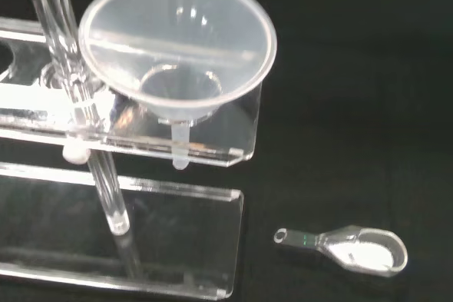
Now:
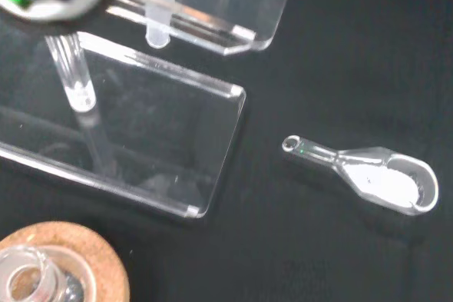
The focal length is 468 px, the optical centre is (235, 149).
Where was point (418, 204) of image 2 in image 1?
[393, 266]
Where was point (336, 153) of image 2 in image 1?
[318, 236]
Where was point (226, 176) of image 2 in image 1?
[237, 266]
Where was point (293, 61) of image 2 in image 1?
[275, 168]
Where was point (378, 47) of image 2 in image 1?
[338, 148]
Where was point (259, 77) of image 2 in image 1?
[251, 184]
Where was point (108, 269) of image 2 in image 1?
out of view
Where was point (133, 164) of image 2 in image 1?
[164, 267]
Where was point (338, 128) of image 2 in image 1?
[319, 215]
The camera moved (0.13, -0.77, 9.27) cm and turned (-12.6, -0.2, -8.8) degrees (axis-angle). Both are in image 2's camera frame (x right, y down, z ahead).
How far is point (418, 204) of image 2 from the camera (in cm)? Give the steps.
Match in image 1: (393, 266)
Lens distortion: small
With the camera's turn undone = (393, 266) rotated by (12.6, 0.2, 8.8) degrees = (378, 183)
Parallax in x = 378 - 418 = -40 px
Pixels from centre = 378 - 235 = 143 px
Depth = (focal length * move right - pixels from centre * move ahead) / parallax = (468 * 0.13 - 143 * 9.27) / (-40) = (60.84 - 1325.61) / (-40) = -1264.77 / (-40) = 31.6 cm
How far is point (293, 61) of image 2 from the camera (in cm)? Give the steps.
Match in image 1: (275, 168)
Lens distortion: small
With the camera's turn undone = (275, 168) rotated by (12.6, 0.2, 8.8) degrees = (282, 71)
Parallax in x = 282 - 293 = -11 px
Pixels from centre = 282 - 235 = 47 px
Depth = (focal length * move right - pixels from centre * move ahead) / parallax = (468 * 0.13 - 47 * 9.27) / (-11) = (60.84 - 435.69) / (-11) = -374.85 / (-11) = 34.1 cm
